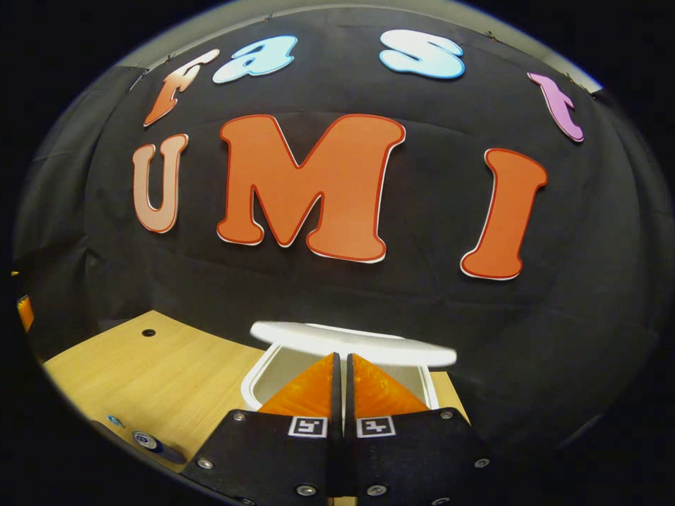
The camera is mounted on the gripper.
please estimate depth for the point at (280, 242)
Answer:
Estimated at 41.8 cm.
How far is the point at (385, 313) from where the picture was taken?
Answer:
It's about 44.9 cm away.
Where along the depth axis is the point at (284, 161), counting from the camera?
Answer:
It's about 36.1 cm away.
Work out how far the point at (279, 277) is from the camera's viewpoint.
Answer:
It's 45.5 cm away.
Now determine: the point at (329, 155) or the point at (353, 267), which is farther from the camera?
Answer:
That would be the point at (353, 267).
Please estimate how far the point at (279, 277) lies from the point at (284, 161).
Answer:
About 26.0 cm.
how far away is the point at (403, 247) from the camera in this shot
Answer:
It's about 39.1 cm away.
